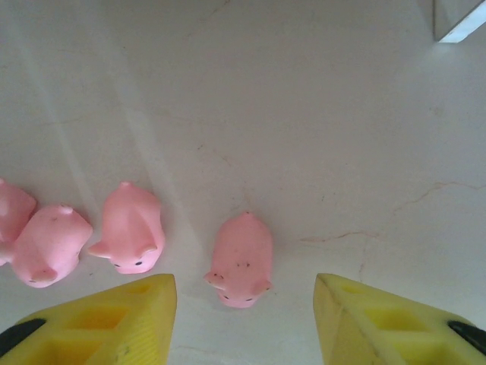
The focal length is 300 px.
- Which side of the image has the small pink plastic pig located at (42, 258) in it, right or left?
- Left
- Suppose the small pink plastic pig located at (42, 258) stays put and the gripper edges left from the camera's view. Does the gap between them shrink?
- Yes
